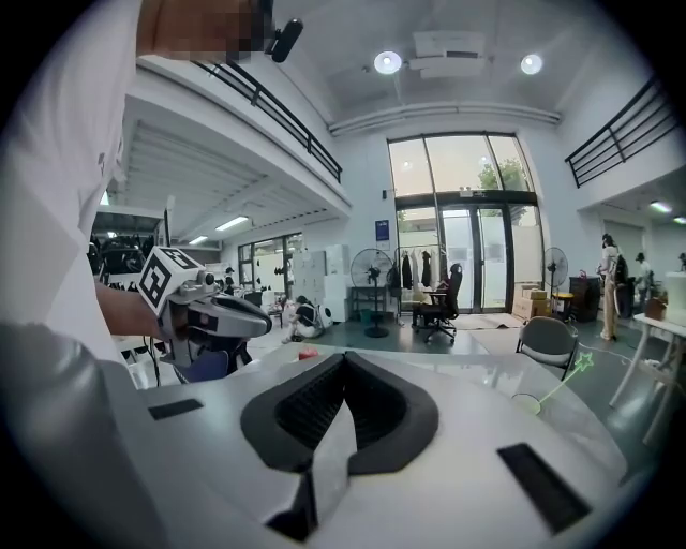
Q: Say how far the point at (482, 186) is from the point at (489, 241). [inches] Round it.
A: 52 in
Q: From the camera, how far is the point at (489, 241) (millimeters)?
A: 2800 mm
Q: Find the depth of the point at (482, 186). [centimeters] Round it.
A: 275 cm
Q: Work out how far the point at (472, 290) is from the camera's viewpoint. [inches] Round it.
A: 117 in
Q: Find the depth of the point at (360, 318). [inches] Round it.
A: 136 in
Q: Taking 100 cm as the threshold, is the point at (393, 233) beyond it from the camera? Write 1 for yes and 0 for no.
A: 1
